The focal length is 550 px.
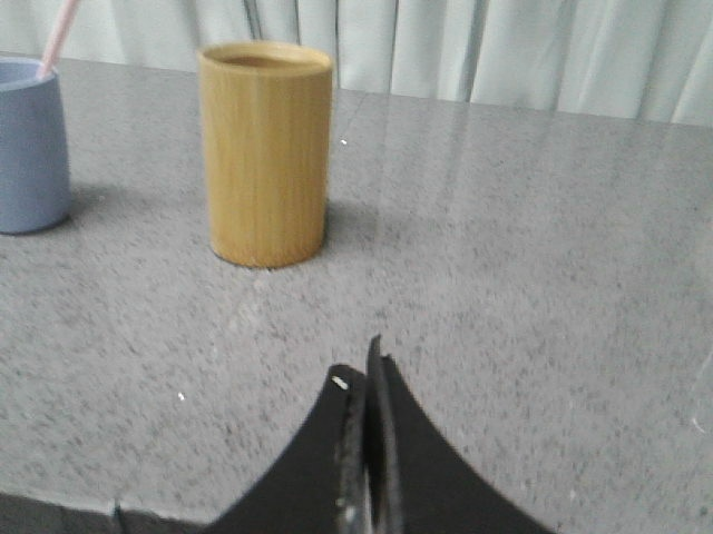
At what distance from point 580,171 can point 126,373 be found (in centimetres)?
46.0

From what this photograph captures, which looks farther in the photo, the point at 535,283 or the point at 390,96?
the point at 390,96

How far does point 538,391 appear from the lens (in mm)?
282

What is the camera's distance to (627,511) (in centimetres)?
22.6

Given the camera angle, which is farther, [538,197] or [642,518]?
[538,197]

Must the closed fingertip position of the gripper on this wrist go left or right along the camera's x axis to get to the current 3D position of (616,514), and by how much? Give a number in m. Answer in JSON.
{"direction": "right", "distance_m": 0.104}

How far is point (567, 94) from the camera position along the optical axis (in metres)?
0.717

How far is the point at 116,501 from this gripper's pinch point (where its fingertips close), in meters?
0.154

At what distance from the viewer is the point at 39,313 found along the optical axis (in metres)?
0.313

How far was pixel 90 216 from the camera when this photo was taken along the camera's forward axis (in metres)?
0.413

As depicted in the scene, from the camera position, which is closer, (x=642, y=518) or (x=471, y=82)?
(x=642, y=518)

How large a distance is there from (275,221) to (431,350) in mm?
127

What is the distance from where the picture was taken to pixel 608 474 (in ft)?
0.792

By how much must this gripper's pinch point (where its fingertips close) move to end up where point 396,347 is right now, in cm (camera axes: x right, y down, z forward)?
(2.1, 2.0, 18.8)

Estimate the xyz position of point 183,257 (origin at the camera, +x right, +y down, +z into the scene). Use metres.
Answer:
(-0.115, 0.002, 0.372)

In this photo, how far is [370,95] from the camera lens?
74.5cm

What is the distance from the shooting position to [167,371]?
0.918ft

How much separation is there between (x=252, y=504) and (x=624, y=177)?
561mm

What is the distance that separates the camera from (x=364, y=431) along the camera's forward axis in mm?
95

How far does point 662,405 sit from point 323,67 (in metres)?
0.255

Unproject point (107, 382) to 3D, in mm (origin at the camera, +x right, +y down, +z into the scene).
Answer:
(-121, 63, 271)

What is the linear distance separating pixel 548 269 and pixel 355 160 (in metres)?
0.231

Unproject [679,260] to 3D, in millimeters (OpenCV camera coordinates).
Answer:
(239, 5, 407)

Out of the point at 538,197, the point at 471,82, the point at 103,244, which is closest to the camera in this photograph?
the point at 103,244

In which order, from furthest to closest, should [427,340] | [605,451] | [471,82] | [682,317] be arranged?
[471,82], [682,317], [427,340], [605,451]

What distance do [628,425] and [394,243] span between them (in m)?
0.195

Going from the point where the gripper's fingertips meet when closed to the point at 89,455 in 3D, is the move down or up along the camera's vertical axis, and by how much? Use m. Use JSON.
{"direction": "down", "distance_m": 0.053}
